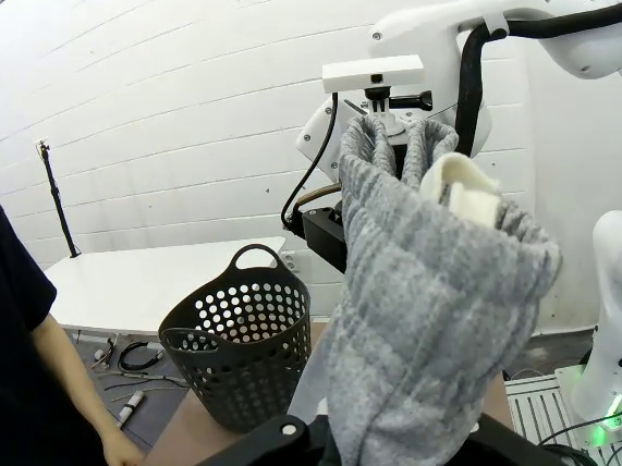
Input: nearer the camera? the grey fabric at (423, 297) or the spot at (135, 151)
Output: the grey fabric at (423, 297)
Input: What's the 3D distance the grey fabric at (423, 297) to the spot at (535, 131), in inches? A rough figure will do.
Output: 68 in
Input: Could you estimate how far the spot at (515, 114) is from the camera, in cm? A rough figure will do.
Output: 146 cm
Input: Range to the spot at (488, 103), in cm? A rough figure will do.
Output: 148 cm
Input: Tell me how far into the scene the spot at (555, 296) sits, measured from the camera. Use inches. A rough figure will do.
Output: 67 in
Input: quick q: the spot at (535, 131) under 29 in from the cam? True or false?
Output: false
